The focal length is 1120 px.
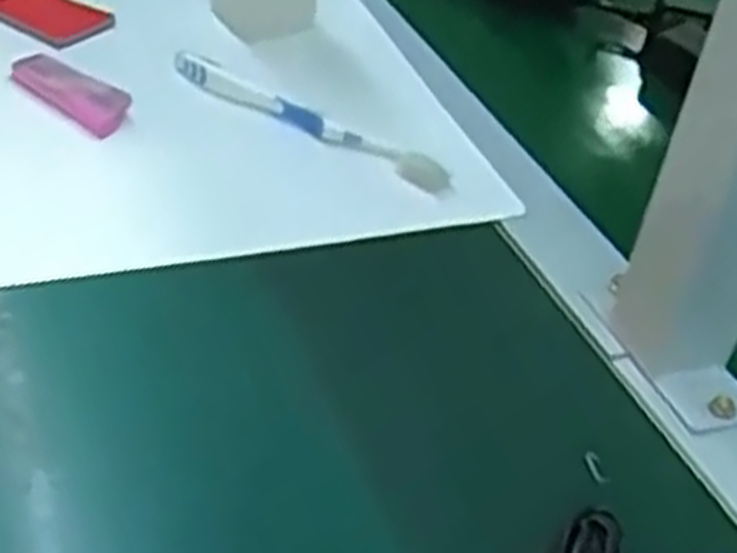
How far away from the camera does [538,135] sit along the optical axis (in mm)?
898

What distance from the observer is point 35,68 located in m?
0.64

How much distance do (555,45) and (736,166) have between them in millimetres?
410

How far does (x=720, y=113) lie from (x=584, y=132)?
17.24 inches

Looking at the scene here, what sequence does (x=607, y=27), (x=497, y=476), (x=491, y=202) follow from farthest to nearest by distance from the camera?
(x=607, y=27)
(x=497, y=476)
(x=491, y=202)

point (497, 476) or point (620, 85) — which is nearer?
point (497, 476)

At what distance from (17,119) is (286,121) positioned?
0.729 feet

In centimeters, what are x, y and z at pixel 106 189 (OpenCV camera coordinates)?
(-18.6, -6.2, 78.6)

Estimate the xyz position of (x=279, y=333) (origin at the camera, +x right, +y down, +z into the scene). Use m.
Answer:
(-0.049, 0.031, 0.616)

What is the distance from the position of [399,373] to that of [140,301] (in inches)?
8.20

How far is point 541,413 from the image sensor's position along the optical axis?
0.73 meters

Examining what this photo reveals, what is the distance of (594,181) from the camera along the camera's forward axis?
3.000 feet

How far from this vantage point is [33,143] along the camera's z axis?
766mm

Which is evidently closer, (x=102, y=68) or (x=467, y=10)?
(x=102, y=68)

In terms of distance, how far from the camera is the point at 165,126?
2.480 feet

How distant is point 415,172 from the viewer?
1.965 ft

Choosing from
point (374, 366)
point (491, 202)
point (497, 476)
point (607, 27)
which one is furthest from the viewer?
point (607, 27)

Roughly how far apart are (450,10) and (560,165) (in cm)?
15.2

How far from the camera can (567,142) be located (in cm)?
88.5

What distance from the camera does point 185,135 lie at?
29.98 inches

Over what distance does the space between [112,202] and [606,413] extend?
371 mm

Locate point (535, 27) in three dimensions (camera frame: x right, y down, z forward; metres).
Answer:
(0.125, -0.186, 0.844)

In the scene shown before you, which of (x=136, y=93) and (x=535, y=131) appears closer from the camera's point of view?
(x=136, y=93)
